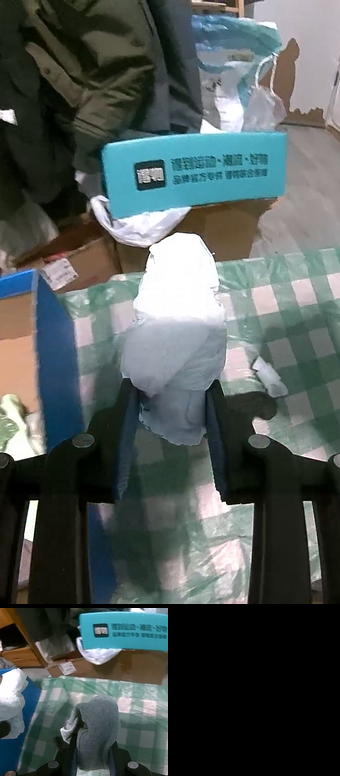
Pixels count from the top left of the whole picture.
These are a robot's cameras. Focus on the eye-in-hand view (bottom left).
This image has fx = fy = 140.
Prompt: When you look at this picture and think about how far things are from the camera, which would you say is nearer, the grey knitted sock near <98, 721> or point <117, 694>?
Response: the grey knitted sock near <98, 721>

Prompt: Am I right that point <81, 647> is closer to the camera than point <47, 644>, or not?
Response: yes

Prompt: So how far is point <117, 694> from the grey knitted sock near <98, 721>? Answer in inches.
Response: 9.1 inches

